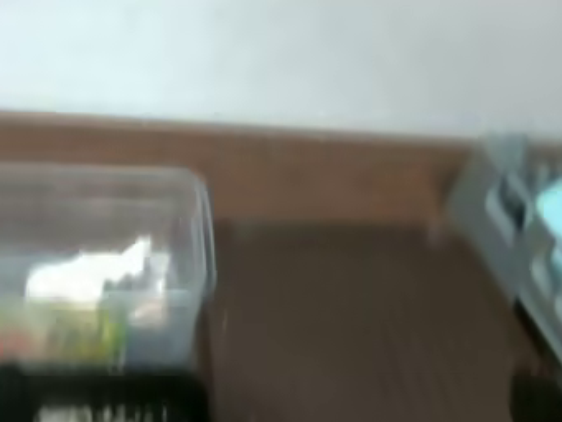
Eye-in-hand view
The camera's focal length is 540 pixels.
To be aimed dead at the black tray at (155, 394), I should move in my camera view down.
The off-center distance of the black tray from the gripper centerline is 0.08 m left.
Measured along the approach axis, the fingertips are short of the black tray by 0.21 m.
